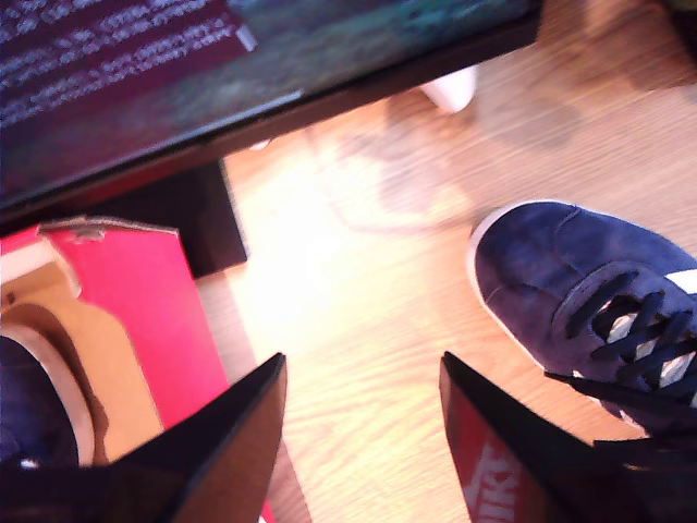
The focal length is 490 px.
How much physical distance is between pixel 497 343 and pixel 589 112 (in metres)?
0.15

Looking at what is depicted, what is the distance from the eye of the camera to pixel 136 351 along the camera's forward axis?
243 mm

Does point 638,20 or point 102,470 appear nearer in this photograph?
point 102,470

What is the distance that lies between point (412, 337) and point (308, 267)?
0.08 meters

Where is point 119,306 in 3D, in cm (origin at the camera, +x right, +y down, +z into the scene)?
(-11.4, 2.2, 24.2)

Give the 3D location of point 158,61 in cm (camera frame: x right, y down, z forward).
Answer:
(-6.2, -6.3, 15.7)

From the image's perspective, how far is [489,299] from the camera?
280mm

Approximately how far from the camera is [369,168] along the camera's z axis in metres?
0.33

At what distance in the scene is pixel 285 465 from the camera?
32.6cm

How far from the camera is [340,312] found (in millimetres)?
324

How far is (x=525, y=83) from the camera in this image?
0.31 metres

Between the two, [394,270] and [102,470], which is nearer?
[102,470]

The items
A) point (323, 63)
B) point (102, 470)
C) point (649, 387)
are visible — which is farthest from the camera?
point (649, 387)

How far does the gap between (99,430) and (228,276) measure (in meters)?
0.13

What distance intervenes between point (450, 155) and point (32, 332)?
296 mm

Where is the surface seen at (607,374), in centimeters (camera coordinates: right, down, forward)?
(12.1, 5.4, 23.9)

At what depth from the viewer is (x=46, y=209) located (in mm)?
218

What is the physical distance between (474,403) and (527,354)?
0.721ft

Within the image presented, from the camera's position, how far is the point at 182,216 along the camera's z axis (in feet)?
1.10

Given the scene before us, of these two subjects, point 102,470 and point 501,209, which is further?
point 501,209

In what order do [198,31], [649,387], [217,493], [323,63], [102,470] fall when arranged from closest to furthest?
[102,470], [217,493], [198,31], [323,63], [649,387]

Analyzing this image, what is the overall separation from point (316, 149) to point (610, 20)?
7.82 inches

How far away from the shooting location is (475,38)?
19.1 cm
